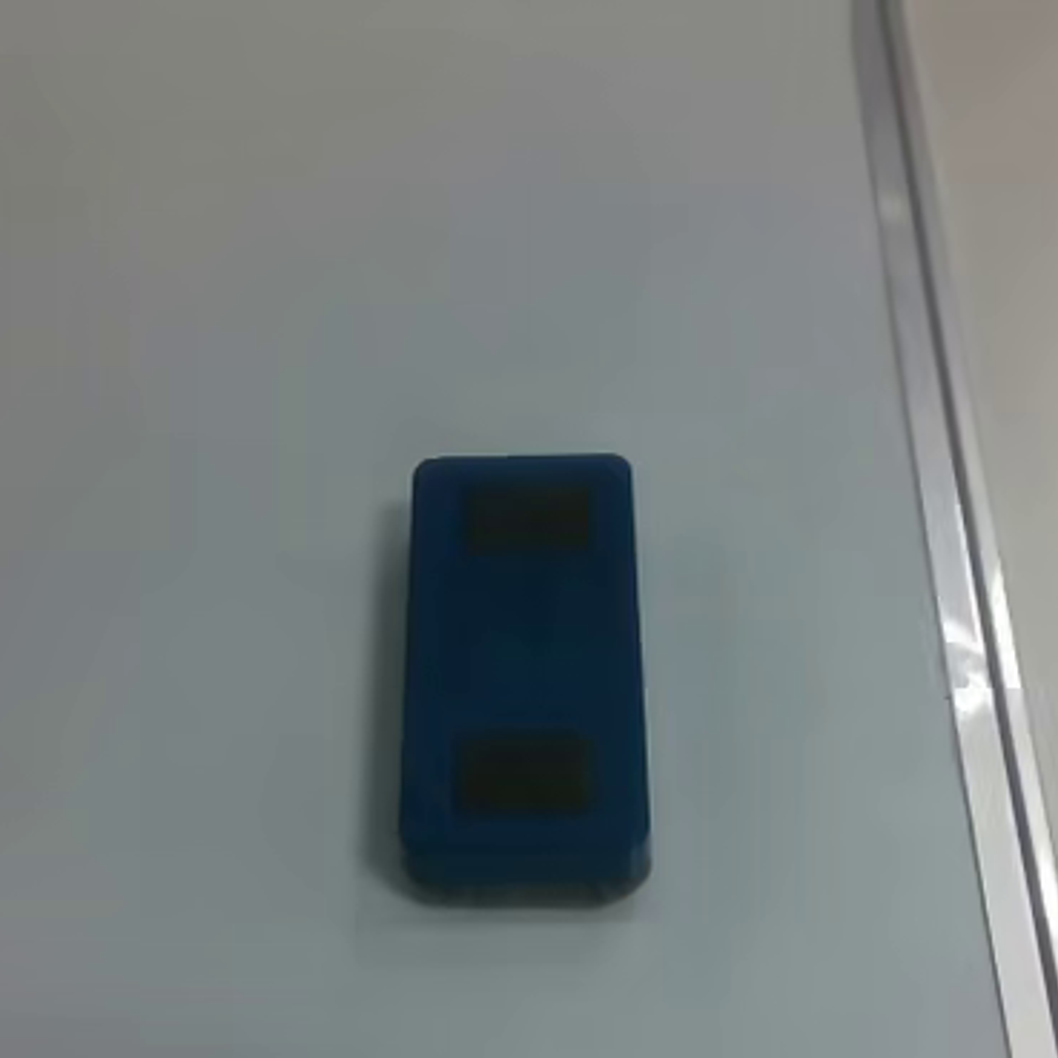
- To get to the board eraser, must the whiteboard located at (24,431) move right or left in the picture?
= right
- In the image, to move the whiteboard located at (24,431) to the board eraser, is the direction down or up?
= down
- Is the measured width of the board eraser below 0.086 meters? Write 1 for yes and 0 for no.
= 1
